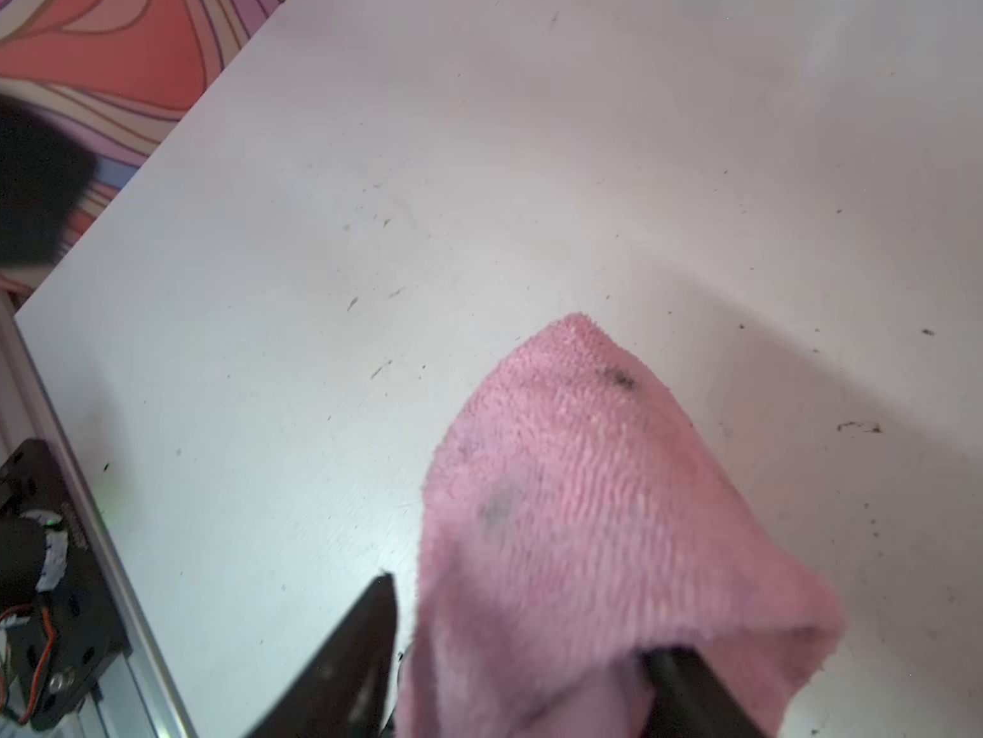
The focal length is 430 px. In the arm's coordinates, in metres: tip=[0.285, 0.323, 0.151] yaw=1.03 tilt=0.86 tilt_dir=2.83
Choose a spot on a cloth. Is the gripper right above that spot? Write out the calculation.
Cloth: at (580, 491)
Spot straight below the gripper: (579, 563)
Offset right in the image ≈ 0.018 m
Offset up in the image ≈ 0.020 m
Image right, in the arm's axes = (cos(yaw), sin(yaw)) = (cos(1.03), sin(1.03)) = (0.515, 0.857)
Image up, in the arm's axes = (-sin(yaw), cos(yaw)) = (-0.857, 0.515)
Move = offset right × image right + offset up × image up = 0.018 × (0.515, 0.857) + 0.020 × (-0.857, 0.515) = (-0.008, 0.026) m
New position = tip + move = (0.285, 0.323) + (-0.008, 0.026) = (0.277, 0.349) m
Distance to move = √((-0.008)² + 0.026²) = 0.027 m
Lined up (within 0.02 m)? 0.027 ≥ 0.02, so no
